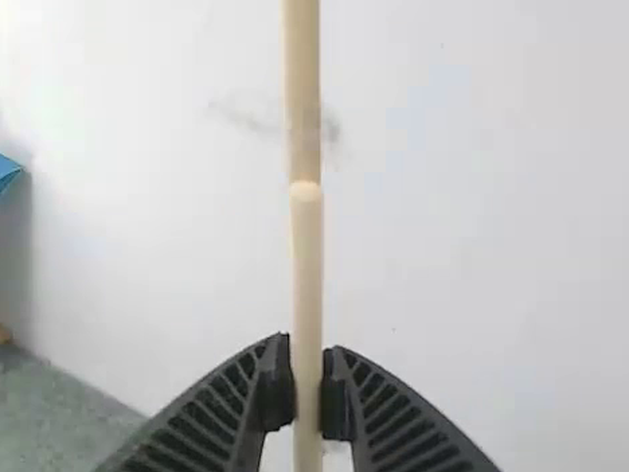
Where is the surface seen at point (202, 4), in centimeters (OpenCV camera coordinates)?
(-7.1, -14.6, 39.8)

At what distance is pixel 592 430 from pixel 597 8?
0.233 metres

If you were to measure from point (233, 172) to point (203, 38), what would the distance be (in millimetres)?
87

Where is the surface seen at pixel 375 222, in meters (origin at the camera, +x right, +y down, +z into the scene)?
(0.038, -0.008, 0.378)

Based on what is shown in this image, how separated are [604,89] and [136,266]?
1.168ft

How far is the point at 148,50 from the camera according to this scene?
427 millimetres

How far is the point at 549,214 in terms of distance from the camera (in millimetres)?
326

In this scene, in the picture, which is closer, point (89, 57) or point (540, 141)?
point (540, 141)

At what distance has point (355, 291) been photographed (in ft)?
1.305

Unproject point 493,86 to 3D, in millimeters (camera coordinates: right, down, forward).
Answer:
(97, -80, 324)

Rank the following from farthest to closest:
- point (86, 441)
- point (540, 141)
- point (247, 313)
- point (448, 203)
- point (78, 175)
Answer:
point (86, 441)
point (78, 175)
point (247, 313)
point (448, 203)
point (540, 141)

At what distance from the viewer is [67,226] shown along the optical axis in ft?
1.682

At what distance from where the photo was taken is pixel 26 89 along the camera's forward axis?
0.493m

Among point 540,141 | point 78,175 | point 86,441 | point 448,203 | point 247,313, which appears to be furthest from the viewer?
point 86,441

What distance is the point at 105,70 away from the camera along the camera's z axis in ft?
1.475

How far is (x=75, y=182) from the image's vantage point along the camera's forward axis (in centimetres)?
49.3

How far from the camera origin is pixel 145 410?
1.757 ft

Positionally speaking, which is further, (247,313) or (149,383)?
(149,383)

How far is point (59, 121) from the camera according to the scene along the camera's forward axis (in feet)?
1.587

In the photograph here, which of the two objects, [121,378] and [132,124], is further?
[121,378]

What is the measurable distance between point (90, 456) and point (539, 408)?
0.369 metres

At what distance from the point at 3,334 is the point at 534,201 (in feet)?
1.735

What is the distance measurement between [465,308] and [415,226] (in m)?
0.059
